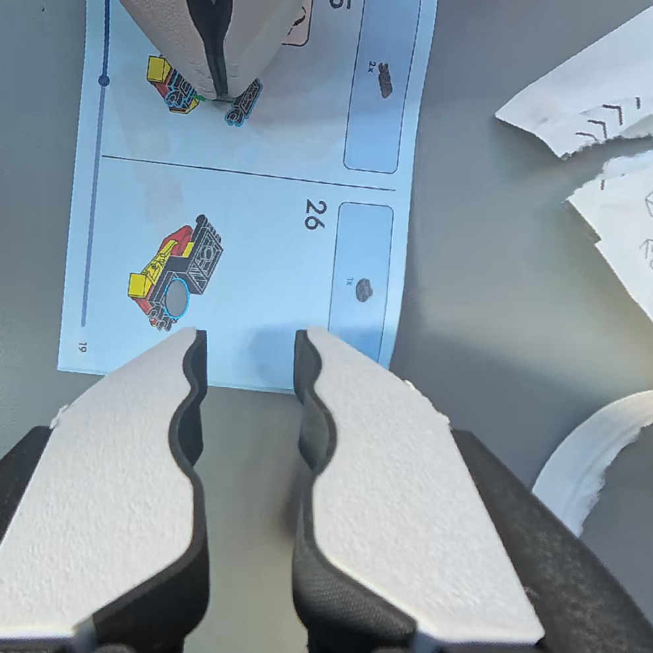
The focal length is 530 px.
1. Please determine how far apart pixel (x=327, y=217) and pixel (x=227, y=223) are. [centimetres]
3 cm
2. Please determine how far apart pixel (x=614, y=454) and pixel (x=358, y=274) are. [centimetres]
10 cm
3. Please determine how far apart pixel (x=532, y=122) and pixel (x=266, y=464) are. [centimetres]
13 cm
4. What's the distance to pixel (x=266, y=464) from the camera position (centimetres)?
16 cm
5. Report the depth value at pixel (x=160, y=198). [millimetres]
161 mm
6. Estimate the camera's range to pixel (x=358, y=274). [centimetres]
17 cm
